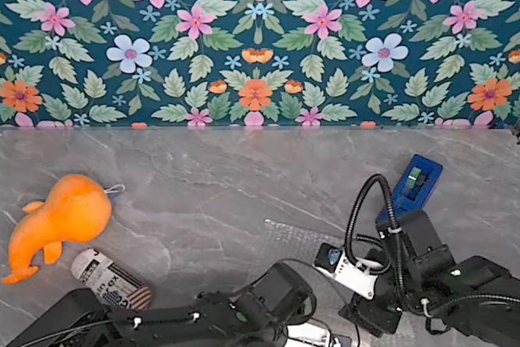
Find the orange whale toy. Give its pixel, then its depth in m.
(78, 210), 1.005 m
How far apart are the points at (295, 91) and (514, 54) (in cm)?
43.5
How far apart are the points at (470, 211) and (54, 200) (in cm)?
78.1
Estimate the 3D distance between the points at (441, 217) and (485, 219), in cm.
8.2
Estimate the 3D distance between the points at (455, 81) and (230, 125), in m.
0.479
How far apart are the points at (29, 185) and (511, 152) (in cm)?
99.7
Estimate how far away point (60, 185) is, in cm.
102.9
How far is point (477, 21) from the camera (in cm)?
106.8
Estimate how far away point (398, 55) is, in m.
1.124
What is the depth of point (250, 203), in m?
1.111
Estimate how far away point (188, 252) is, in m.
1.039
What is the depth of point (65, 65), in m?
1.143
